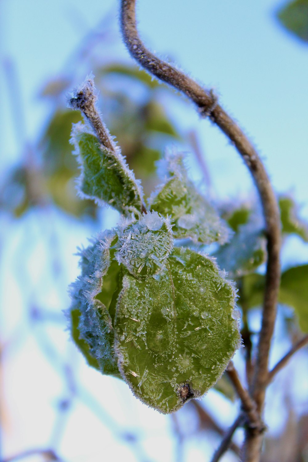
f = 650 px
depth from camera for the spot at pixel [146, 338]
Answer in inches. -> 5.0 inches
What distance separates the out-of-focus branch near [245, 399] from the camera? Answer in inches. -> 6.0 inches
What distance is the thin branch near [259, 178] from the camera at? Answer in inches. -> 6.0 inches
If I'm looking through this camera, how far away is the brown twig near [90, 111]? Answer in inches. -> 5.0 inches
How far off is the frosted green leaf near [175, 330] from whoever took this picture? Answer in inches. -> 5.0 inches
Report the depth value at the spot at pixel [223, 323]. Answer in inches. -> 5.0 inches
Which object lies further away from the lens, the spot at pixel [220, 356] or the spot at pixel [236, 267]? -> the spot at pixel [236, 267]
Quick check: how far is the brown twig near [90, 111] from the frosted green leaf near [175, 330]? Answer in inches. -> 1.8 inches
